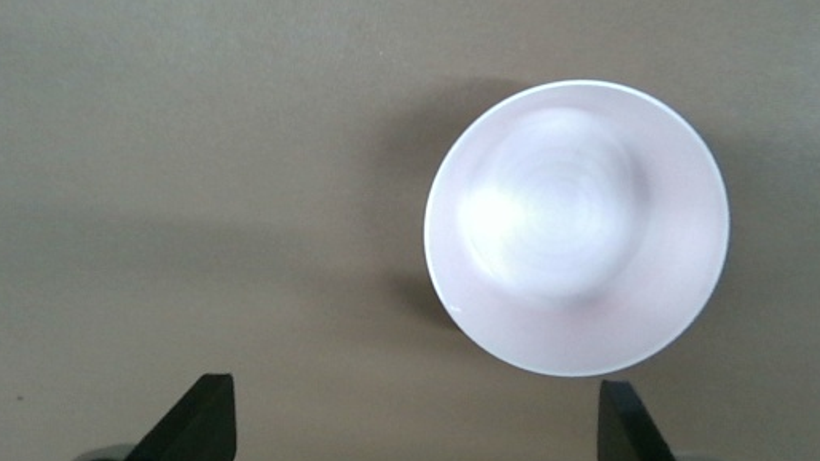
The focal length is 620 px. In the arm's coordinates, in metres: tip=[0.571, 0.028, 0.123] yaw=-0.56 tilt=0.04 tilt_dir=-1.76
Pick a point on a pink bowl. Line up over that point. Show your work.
Pink bowl: pixel (576, 225)
Going straight down, the gripper lands at: (430, 278)
Gap right in the image ≈ 0.069 m
Gap up in the image ≈ 0.026 m
Image right, in the arm's axes = (cos(yaw), sin(yaw)) = (cos(-0.56), sin(-0.56)) = (0.847, -0.531)
Image up, in the arm's axes = (-sin(yaw), cos(yaw)) = (0.531, 0.847)
Move = gap right × image right + gap up × image up = 0.069 × (0.847, -0.531) + 0.026 × (0.531, 0.847) = (0.072, -0.015) m
New position = tip + move = (0.571, 0.028) + (0.072, -0.015) = (0.643, 0.013) m
Length of the move = √(0.072² + (-0.015)²) = 0.074 m
Lined up to begin with (within 0.02 m)? 0.074 ≥ 0.02, so no
